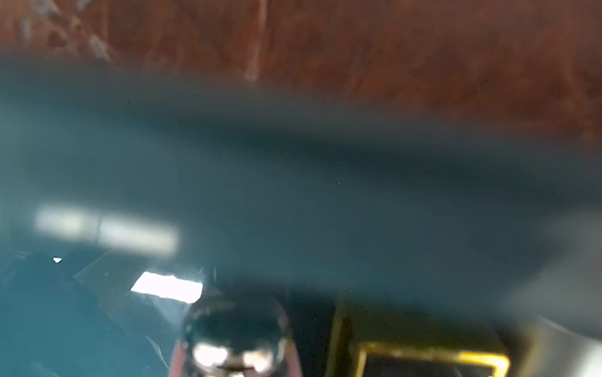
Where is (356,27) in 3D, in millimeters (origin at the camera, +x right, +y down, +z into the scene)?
(8, -25, 78)

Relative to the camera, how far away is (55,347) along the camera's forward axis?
96 mm

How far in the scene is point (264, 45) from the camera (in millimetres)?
78

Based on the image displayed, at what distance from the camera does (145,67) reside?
79 millimetres

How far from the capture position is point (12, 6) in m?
0.07

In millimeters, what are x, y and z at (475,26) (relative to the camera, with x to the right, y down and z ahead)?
(27, -24, 79)

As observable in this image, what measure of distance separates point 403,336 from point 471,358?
0.01 metres

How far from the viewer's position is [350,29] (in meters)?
0.08

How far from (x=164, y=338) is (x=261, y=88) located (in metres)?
0.06

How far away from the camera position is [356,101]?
8.2cm

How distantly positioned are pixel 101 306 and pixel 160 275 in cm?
1.7

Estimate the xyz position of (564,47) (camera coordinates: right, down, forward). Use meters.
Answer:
(0.041, -0.020, 0.080)

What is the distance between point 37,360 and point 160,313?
0.04m

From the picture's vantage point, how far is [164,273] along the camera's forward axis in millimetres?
89

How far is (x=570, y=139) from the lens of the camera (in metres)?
0.09

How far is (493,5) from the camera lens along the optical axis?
7.8cm
